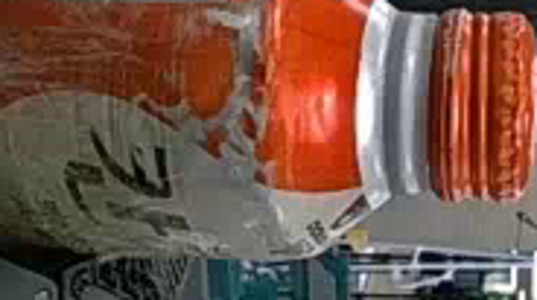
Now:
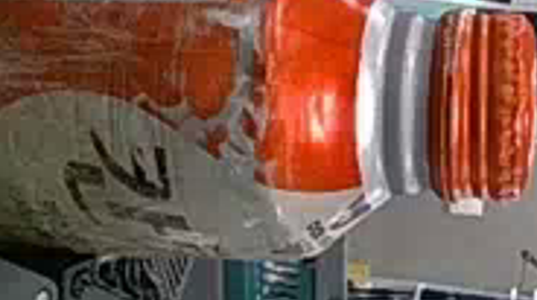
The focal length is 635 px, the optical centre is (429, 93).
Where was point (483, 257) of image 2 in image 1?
[479, 219]
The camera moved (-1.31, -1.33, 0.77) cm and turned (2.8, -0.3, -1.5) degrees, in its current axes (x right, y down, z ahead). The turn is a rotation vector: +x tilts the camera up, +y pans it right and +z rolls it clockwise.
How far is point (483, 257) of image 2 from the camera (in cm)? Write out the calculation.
Match in image 1: (479, 219)
Lens distortion: small
Without the rotation = (479, 219) rotated by (-2.8, 0.3, 1.5) degrees = (479, 253)
Shift in x = 479 - 483 = -4 px, too small to triangulate
Depth by eye ≈ 239.5 cm
